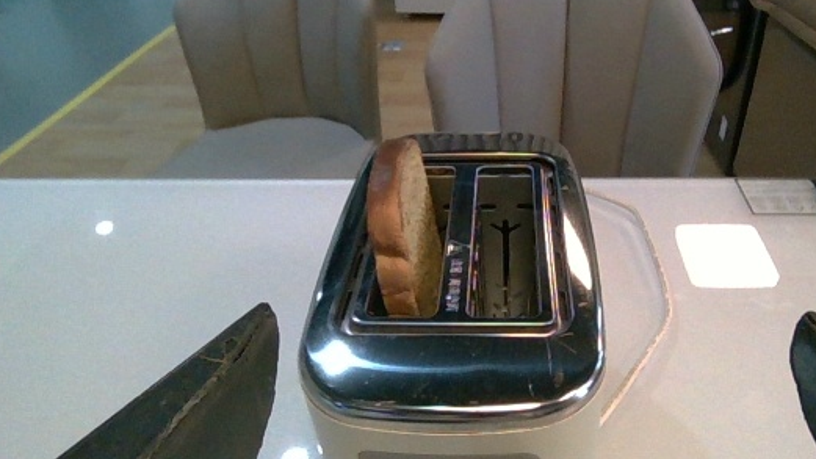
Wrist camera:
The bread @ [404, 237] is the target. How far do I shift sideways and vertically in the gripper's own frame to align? 5.0 cm left and 11.9 cm down
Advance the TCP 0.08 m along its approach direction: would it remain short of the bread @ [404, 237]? yes
